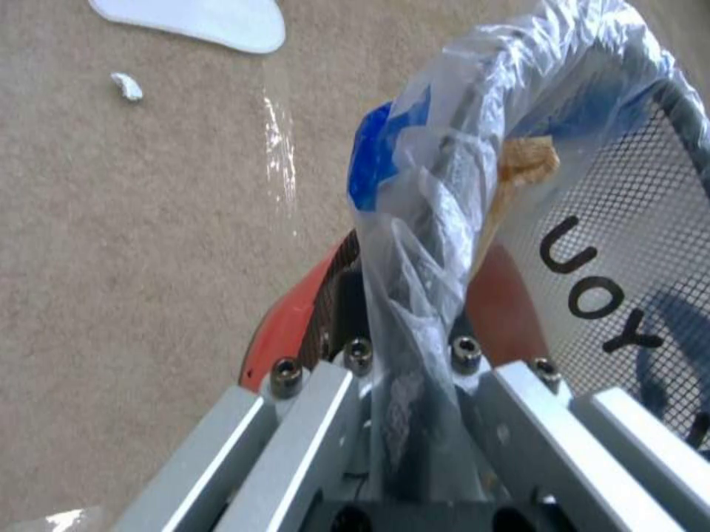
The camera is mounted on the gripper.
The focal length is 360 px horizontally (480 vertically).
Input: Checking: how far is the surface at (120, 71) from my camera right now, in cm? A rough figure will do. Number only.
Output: 46
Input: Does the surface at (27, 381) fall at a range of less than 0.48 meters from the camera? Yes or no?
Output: yes
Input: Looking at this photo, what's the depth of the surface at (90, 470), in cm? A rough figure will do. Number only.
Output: 34
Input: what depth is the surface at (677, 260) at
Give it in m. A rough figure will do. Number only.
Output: 0.17
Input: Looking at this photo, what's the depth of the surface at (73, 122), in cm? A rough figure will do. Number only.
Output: 42
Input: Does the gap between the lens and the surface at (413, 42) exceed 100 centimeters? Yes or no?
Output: no
